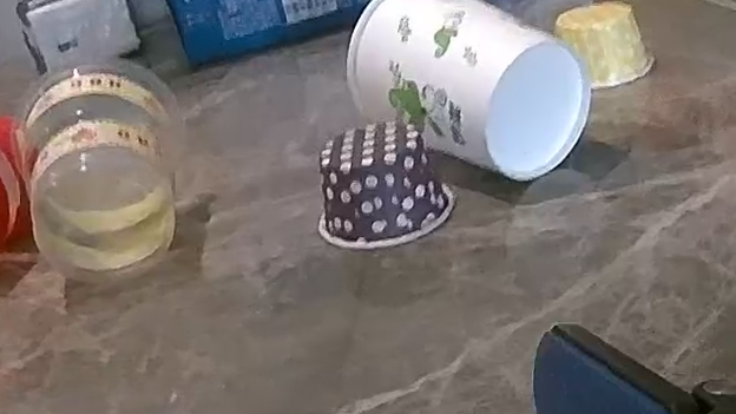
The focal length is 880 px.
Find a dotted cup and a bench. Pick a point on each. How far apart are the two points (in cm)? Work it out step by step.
Dotted cup: pixel (383, 185), depth ≈ 29.1 cm
Bench: pixel (682, 280), depth ≈ 22.0 cm
Gap across the image ≈ 7.8 cm
Depth gap = 29.1 - 22.0 = 7.1 cm
Straight-line distance = sqrt(gap across the image^2 + depth gap^2) = sqrt(7.8^2 + 7.1^2) = 10.5 cm
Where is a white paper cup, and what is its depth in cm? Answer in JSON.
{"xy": [464, 73], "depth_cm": 29.8}
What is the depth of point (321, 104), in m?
0.454
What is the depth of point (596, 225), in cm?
26.2
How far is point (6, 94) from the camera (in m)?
0.719
